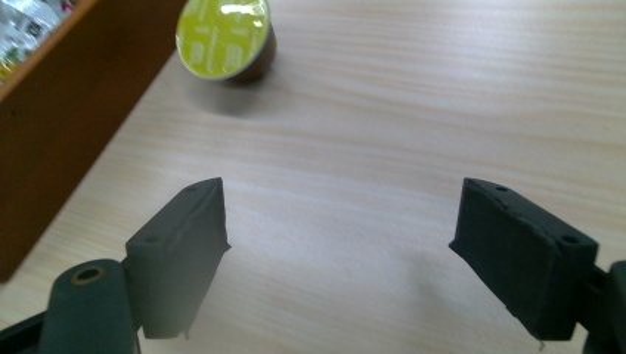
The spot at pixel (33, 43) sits 6.1 inches from the camera.
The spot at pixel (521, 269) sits 2.8 inches from the camera.
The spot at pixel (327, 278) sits 5.2 inches from the camera.
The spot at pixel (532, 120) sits 6.2 inches from the camera.
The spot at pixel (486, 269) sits 3.2 inches from the camera.
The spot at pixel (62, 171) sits 6.0 inches from the camera.
